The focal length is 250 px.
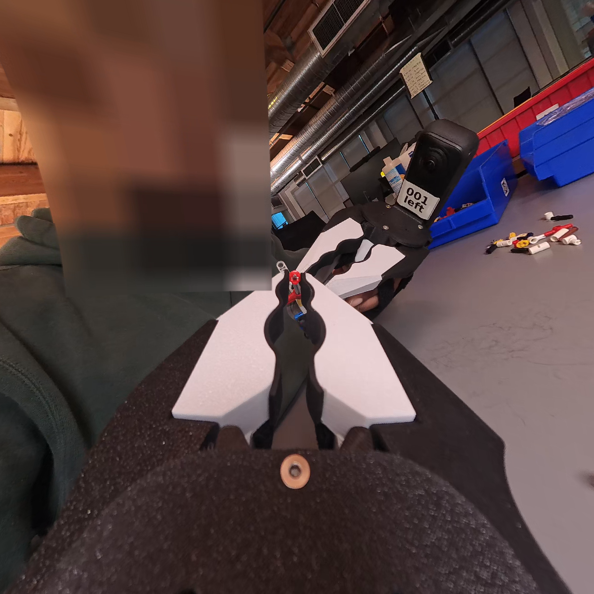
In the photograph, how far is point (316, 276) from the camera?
226 millimetres

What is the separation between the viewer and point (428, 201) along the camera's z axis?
23.8 centimetres

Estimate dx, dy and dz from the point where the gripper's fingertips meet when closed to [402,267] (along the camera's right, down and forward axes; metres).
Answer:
(0.090, -0.011, 0.061)

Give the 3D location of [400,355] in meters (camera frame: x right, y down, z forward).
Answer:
(0.034, 0.019, 0.081)

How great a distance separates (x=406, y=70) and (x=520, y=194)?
3279 millimetres

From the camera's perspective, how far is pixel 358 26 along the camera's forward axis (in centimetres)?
291.4

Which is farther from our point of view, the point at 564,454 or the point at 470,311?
the point at 470,311

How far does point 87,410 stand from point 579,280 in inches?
17.29

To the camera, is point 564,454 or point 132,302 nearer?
point 564,454

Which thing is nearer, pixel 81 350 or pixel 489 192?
pixel 81 350

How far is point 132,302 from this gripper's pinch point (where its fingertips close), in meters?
0.217

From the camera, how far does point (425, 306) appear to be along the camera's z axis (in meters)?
0.329

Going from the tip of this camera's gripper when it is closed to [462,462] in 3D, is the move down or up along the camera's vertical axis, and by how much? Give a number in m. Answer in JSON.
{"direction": "down", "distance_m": 0.051}

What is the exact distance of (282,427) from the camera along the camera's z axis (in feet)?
0.922

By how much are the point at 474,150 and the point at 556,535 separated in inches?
9.08

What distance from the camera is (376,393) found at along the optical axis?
0.069 meters

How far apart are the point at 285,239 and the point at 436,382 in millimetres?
1308

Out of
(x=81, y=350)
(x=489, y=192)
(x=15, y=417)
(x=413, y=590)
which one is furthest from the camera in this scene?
(x=489, y=192)

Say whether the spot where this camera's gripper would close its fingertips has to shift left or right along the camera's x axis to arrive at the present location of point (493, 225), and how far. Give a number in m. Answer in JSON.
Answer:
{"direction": "right", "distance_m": 0.350}

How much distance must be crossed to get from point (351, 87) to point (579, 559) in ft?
19.264

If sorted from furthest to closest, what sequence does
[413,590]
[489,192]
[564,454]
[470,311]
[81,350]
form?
[489,192]
[470,311]
[81,350]
[564,454]
[413,590]

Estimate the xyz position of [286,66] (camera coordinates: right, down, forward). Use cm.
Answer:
(-14.2, -325.2, 351.4)

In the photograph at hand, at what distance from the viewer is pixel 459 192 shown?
667 millimetres

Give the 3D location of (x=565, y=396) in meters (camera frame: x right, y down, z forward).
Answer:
(0.154, 0.057, 0.143)

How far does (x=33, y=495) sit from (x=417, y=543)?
0.950 feet

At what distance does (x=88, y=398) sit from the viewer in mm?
218

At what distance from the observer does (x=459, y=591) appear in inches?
1.45
